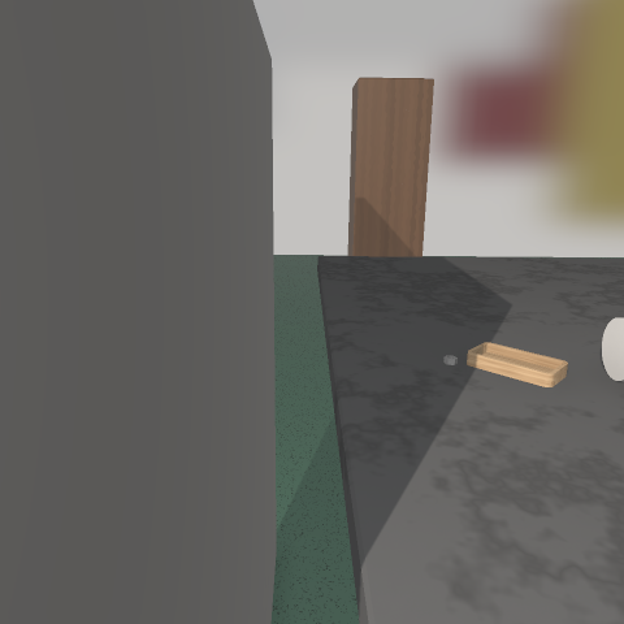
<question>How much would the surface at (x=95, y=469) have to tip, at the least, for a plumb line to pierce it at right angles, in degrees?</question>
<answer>90</answer>
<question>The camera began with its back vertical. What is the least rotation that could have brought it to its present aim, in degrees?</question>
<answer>16</answer>
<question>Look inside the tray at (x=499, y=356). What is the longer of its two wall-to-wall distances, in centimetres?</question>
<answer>6.4</answer>
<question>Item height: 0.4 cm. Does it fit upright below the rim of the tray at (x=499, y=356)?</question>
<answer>yep</answer>
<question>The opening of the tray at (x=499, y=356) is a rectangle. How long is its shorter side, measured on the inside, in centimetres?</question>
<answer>3.2</answer>
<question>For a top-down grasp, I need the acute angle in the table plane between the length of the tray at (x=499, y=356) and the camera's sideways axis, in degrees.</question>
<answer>44</answer>
